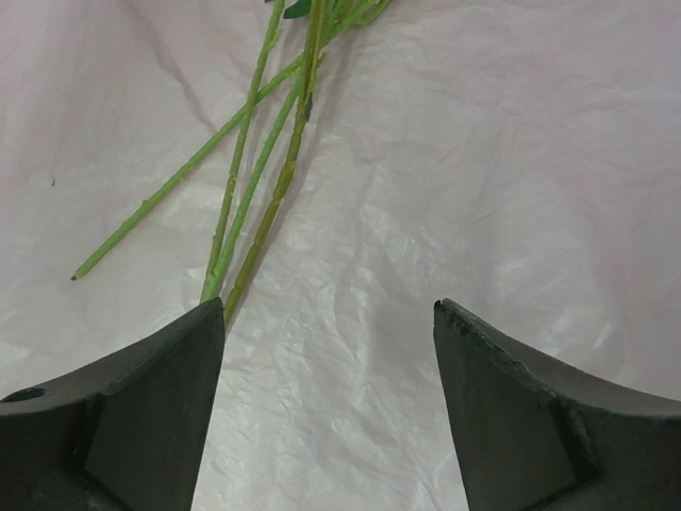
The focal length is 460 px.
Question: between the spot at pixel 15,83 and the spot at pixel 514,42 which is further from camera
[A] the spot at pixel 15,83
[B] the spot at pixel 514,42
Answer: A

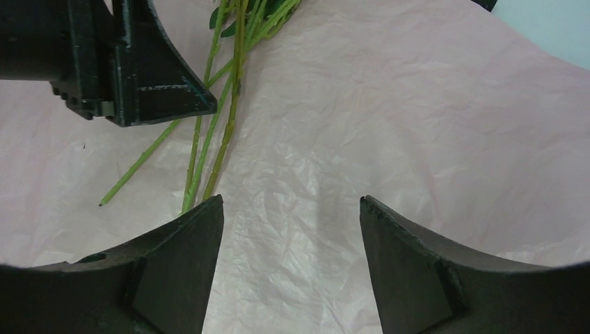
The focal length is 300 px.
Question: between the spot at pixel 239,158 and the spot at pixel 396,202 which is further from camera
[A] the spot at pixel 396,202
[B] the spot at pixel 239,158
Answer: B

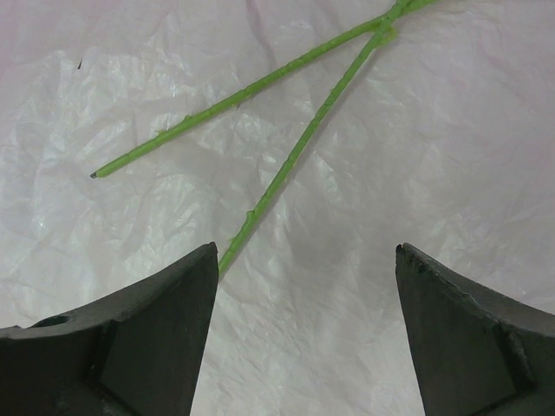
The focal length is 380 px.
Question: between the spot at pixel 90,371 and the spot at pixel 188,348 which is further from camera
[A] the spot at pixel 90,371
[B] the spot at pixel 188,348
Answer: B

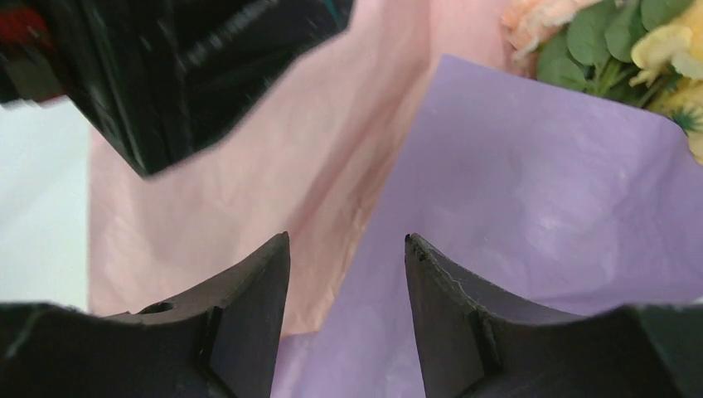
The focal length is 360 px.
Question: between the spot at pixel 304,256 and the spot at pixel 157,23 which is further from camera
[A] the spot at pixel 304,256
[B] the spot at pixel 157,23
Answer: A

